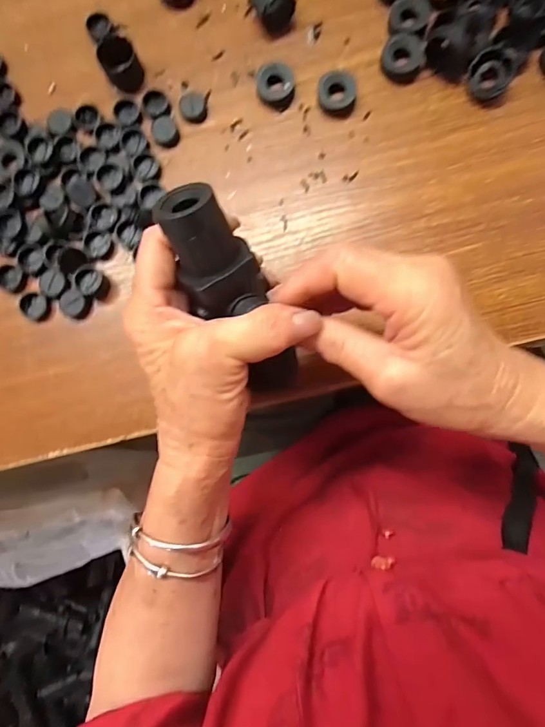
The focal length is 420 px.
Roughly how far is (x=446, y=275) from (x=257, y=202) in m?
0.178

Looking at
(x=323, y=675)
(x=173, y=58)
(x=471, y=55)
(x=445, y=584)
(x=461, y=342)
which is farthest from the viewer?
(x=173, y=58)

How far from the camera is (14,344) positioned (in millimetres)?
322

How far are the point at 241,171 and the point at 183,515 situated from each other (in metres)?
0.252

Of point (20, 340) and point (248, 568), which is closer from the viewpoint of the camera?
point (20, 340)

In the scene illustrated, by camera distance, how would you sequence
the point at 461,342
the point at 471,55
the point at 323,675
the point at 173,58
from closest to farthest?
the point at 461,342
the point at 323,675
the point at 471,55
the point at 173,58

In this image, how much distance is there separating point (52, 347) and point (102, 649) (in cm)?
22.0

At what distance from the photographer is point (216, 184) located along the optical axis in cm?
32.4

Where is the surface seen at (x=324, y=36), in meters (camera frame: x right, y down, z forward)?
(0.041, -0.256, 0.330)

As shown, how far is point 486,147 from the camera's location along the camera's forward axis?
0.313 m

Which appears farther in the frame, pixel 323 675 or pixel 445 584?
pixel 445 584

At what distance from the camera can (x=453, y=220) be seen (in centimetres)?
31.1

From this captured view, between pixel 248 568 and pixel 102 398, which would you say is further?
pixel 248 568

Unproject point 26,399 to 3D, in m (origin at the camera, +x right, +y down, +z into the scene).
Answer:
(-0.186, 0.027, 0.317)

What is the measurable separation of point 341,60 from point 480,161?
0.440ft

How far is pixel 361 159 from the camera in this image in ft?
1.049

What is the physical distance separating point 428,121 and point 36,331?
33.8 cm

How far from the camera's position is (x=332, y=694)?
0.210 meters

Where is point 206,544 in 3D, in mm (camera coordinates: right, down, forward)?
(-42, 115, 267)

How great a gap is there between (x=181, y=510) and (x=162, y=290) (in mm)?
123

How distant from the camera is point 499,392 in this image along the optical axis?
0.208 meters

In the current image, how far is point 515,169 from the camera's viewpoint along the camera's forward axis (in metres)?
0.312

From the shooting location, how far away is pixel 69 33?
13.49 inches
